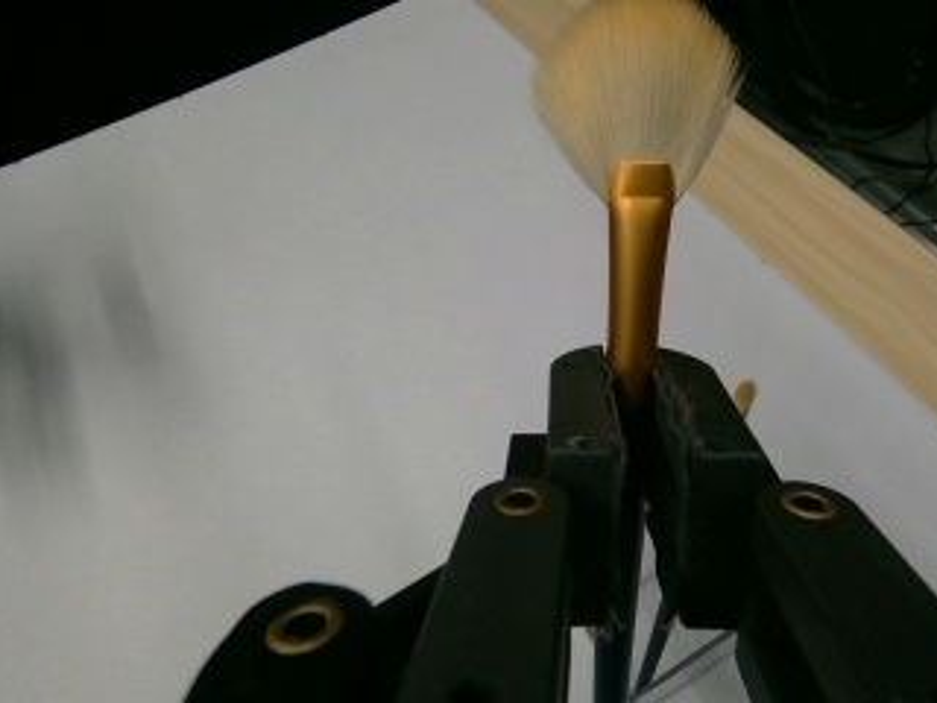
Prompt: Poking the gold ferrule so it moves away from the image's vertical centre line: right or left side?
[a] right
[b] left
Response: [b] left

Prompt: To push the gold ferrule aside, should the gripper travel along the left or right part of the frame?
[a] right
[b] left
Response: [a] right

